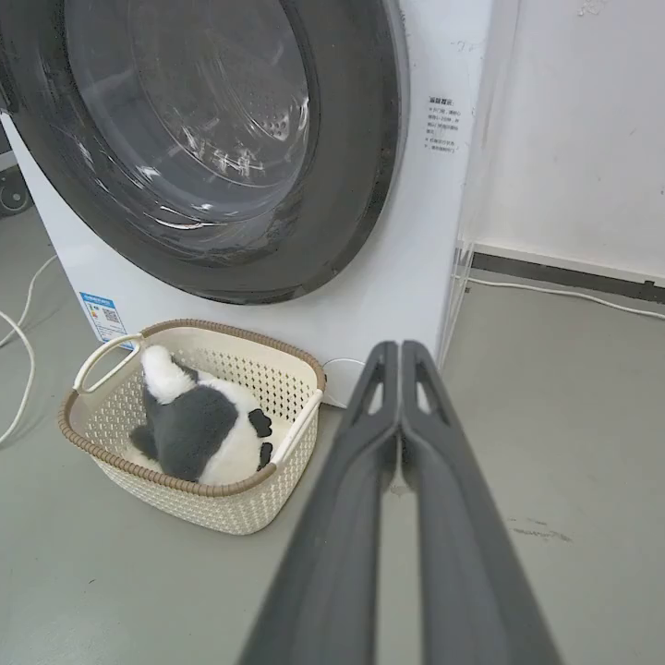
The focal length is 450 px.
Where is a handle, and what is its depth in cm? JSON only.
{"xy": [290, 441], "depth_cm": 50.1}
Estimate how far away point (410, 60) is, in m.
0.39
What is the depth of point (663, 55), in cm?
74.9
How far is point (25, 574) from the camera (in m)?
0.53
